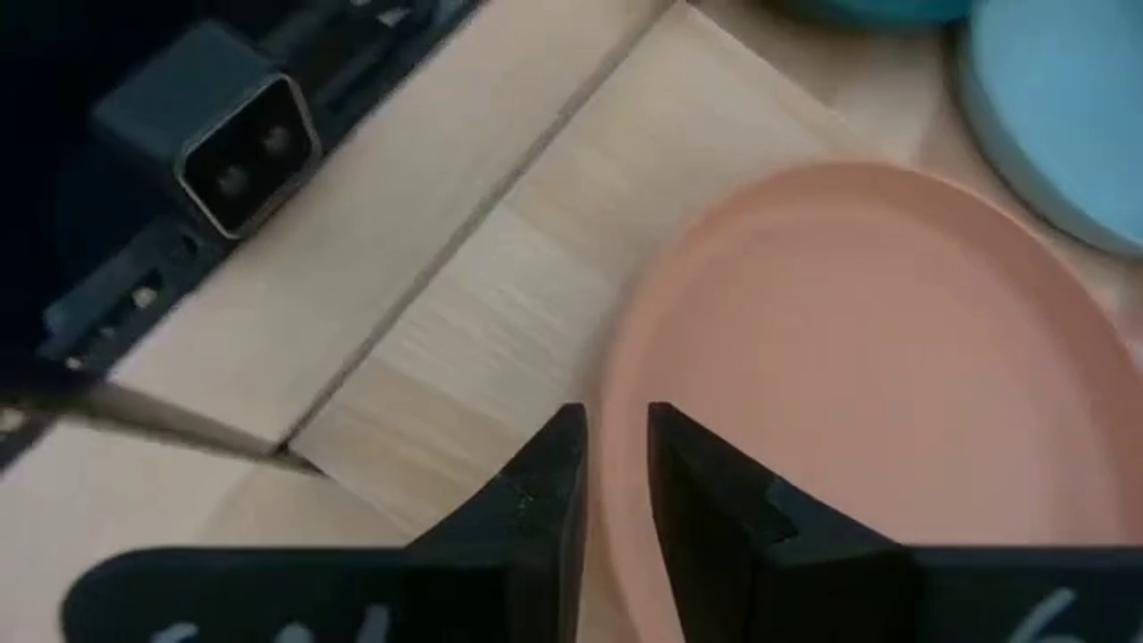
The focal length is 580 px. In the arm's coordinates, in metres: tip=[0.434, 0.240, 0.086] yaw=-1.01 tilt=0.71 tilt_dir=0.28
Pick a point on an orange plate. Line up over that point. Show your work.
Orange plate: pixel (859, 322)
Spot straight below the gripper: (563, 449)
Error right in the image ≈ 0.099 m
Error up in the image ≈ 0.043 m
Image right, in the arm's axes = (cos(yaw), sin(yaw)) = (cos(-1.01), sin(-1.01)) = (0.532, -0.847)
Image up, in the arm's axes = (-sin(yaw), cos(yaw)) = (0.847, 0.532)
Move = error right × image right + error up × image up = 0.099 × (0.532, -0.847) + 0.043 × (0.847, 0.532) = (0.089, -0.061) m
Goal = tip + move = (0.434, 0.240) + (0.089, -0.061) = (0.523, 0.179) m
Distance to move = √(0.089² + (-0.061)²) = 0.108 m
Already lined up (within 0.02 m)? 0.108 ≥ 0.02, so no
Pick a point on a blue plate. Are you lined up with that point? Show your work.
Blue plate: pixel (1049, 50)
Spot straight below the gripper: (563, 449)
Error right in the image ≈ 0.272 m
Error up in the image ≈ 0.220 m
Image right, in the arm's axes = (cos(yaw), sin(yaw)) = (cos(-1.01), sin(-1.01)) = (0.532, -0.847)
Image up, in the arm's axes = (-sin(yaw), cos(yaw)) = (0.847, 0.532)
Move = error right × image right + error up × image up = 0.272 × (0.532, -0.847) + 0.220 × (0.847, 0.532) = (0.331, -0.113) m
Goal = tip + move = (0.434, 0.240) + (0.331, -0.113) = (0.765, 0.127) m
Distance to move = √(0.331² + (-0.113)²) = 0.350 m
Lined up (within 0.02 m)? 0.350 ≥ 0.02, so no
